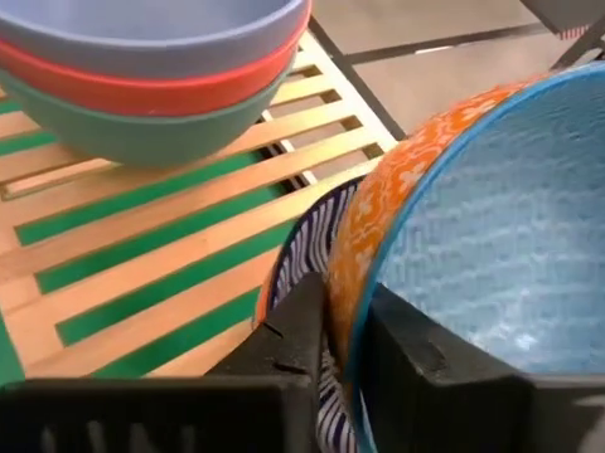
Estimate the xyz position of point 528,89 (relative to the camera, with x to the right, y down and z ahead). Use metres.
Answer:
(0.045, -0.027, 0.081)

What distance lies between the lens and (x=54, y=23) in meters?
0.20

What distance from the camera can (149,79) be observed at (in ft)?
0.48

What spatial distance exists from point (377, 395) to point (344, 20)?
229.5cm

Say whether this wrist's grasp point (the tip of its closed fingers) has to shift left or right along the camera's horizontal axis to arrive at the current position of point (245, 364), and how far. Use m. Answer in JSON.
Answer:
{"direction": "left", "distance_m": 0.020}

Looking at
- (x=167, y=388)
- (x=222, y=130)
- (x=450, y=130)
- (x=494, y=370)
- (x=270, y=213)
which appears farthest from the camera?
(x=270, y=213)

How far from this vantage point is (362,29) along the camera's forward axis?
209.5 centimetres

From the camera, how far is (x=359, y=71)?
192.3 cm

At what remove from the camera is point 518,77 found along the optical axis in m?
2.29

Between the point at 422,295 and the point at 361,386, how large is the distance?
4.2 cm

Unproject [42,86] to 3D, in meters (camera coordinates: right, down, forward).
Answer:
(-0.094, -0.051, 0.147)

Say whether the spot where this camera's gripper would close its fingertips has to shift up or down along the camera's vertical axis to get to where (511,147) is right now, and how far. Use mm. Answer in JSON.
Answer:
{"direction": "up", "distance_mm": 40}

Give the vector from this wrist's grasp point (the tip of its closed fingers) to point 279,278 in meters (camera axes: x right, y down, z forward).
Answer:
(-0.019, -0.002, 0.018)

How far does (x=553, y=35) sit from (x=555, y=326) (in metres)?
3.27

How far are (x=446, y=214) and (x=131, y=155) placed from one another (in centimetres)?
14.0

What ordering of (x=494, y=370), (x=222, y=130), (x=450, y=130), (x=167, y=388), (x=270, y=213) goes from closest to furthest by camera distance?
(x=167, y=388) < (x=494, y=370) < (x=450, y=130) < (x=222, y=130) < (x=270, y=213)

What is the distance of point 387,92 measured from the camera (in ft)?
6.26

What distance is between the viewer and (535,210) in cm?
12.7

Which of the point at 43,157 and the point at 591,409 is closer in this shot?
the point at 591,409

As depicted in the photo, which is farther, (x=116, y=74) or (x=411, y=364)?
(x=116, y=74)

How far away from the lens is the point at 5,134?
0.21m

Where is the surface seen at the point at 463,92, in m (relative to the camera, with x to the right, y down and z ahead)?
(0.822, -0.686, 2.074)

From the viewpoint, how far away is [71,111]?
6.02 inches

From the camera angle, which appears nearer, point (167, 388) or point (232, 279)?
point (167, 388)

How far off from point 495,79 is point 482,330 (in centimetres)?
246.0

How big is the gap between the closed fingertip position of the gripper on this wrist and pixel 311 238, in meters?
0.03

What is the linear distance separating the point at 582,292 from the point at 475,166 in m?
0.06
